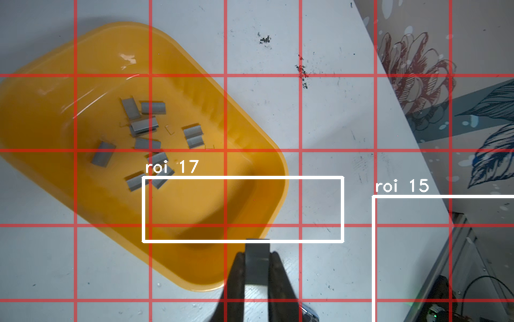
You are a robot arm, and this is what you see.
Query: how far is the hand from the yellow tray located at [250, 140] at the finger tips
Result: 0.159 metres
